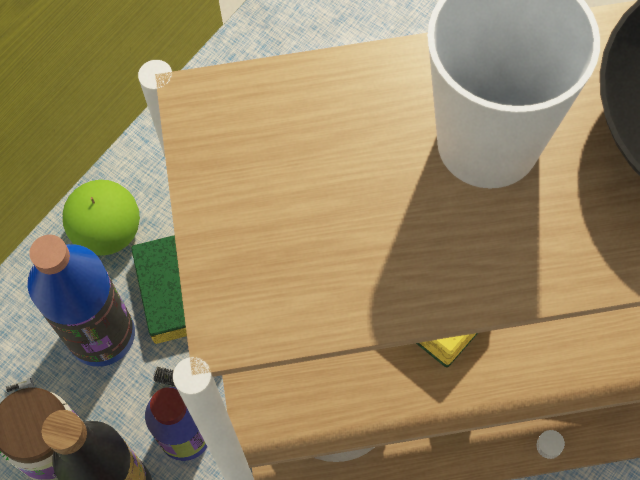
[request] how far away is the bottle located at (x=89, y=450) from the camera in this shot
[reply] 0.854 m
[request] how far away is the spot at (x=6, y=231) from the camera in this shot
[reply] 1.558 m
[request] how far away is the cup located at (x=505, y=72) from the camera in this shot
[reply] 0.614 m
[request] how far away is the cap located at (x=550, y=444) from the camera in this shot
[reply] 1.019 m
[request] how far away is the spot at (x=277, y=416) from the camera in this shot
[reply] 0.811 m
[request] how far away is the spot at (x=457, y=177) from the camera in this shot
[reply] 0.622 m
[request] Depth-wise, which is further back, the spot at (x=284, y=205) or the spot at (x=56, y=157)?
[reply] the spot at (x=56, y=157)
